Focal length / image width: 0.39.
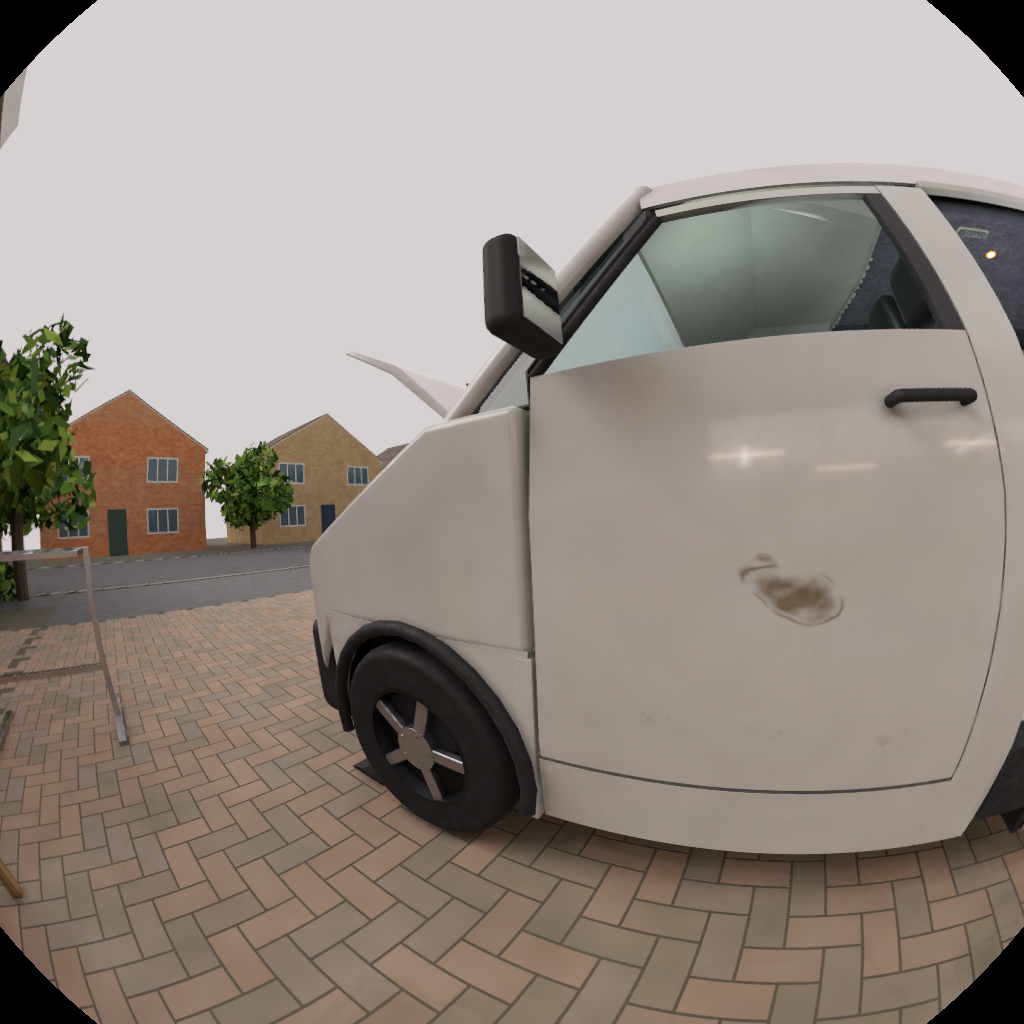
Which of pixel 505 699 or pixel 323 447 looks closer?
pixel 505 699

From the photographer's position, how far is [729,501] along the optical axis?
1.916 ft

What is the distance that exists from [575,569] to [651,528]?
166 mm

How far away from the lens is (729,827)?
561 mm

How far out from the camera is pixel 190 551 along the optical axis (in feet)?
46.693

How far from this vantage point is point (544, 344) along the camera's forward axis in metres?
0.703

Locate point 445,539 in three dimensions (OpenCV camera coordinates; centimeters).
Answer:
(-15.4, 6.4, 91.2)

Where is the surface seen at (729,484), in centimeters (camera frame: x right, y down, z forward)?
(35.8, -4.5, 58.6)

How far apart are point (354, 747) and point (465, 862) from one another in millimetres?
849

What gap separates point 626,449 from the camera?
693 millimetres

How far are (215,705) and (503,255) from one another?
2513 mm

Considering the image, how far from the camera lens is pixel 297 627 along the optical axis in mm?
3390

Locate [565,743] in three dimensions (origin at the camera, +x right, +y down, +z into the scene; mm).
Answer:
(116, 500, 753)

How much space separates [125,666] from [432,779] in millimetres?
2848

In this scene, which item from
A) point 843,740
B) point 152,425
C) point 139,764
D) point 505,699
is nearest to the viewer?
point 843,740

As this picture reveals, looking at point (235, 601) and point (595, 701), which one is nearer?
point (595, 701)

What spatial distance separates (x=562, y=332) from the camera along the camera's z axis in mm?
805

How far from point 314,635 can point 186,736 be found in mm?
1057

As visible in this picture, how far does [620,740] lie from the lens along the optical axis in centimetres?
68.6

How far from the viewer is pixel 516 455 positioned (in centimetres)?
80.9

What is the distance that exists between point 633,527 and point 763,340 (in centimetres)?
42.1

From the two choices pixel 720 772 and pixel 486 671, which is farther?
pixel 486 671

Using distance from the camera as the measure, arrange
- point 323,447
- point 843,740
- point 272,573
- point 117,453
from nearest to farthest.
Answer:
1. point 843,740
2. point 272,573
3. point 117,453
4. point 323,447
